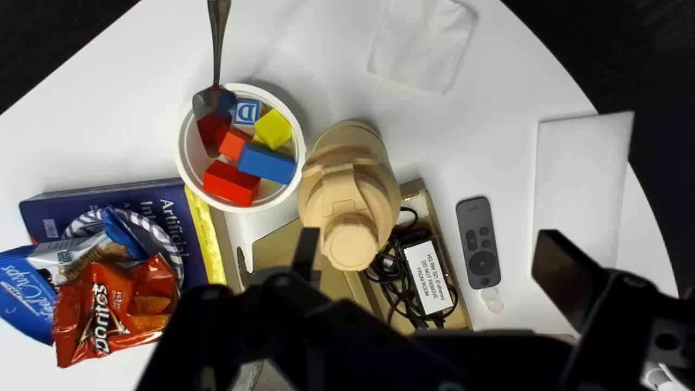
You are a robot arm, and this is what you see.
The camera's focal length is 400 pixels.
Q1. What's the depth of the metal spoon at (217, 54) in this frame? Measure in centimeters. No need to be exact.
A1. 39

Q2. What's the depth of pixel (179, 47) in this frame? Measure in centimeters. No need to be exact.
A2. 48

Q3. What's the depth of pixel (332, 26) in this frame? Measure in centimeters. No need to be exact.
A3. 48

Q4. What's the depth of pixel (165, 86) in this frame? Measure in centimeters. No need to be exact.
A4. 50

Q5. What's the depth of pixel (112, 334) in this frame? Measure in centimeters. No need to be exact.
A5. 46

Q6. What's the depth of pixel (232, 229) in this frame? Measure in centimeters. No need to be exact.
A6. 56

